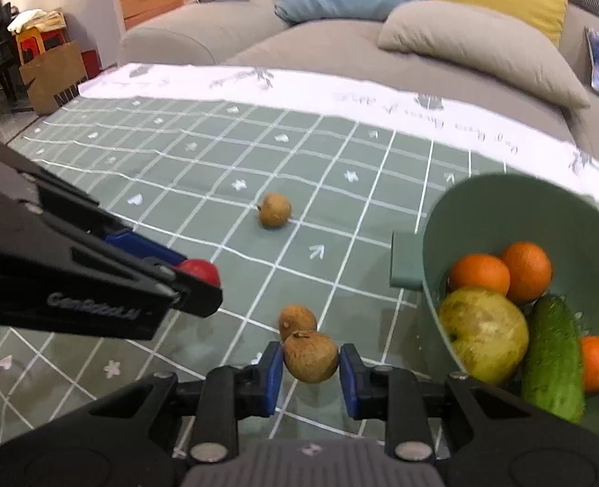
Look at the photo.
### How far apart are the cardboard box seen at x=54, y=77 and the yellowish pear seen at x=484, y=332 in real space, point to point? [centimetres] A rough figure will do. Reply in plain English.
Measured point to point, the cardboard box seen at x=54, y=77 and the yellowish pear seen at x=484, y=332 are 208 cm apart.

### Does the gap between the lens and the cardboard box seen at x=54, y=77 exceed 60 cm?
yes

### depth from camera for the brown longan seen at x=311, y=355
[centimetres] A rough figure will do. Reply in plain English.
In camera coordinates, the brown longan seen at x=311, y=355 has a depth of 14 cm.

